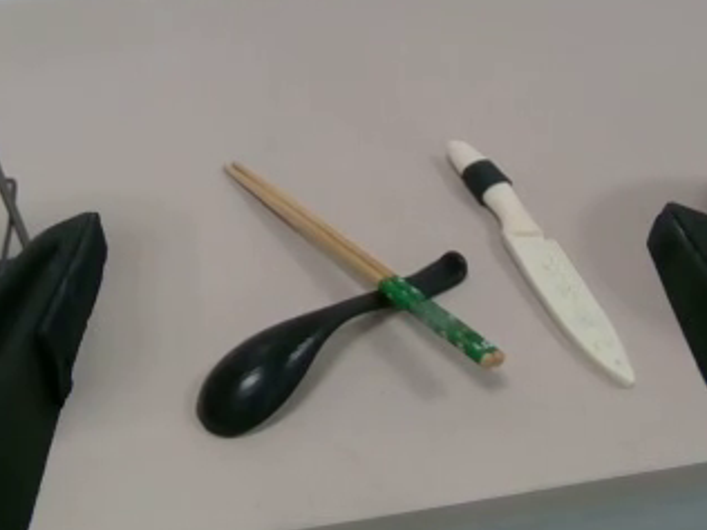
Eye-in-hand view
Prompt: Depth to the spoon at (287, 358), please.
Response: Roughly 33 centimetres

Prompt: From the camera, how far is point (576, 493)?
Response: Roughly 31 centimetres

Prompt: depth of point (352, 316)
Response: Roughly 35 centimetres

